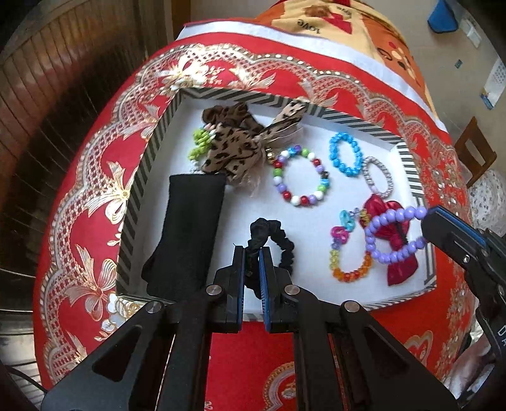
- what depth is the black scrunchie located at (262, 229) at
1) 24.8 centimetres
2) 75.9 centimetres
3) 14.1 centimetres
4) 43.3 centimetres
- 3
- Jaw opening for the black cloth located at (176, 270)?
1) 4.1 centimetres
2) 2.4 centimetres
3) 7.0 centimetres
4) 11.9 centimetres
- 1
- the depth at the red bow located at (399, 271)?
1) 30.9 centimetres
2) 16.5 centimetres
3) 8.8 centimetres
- 2
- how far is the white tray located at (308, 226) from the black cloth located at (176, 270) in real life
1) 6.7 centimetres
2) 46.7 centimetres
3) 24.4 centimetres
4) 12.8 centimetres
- 4
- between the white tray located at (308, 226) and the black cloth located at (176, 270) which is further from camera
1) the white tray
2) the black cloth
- 1
